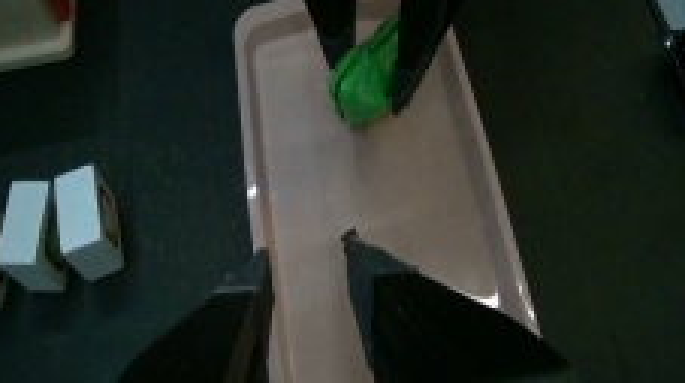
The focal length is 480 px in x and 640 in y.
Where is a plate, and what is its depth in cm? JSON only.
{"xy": [445, 212], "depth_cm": 31.4}
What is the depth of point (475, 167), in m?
0.316
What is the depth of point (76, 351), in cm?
29.1
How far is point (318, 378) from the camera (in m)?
0.283
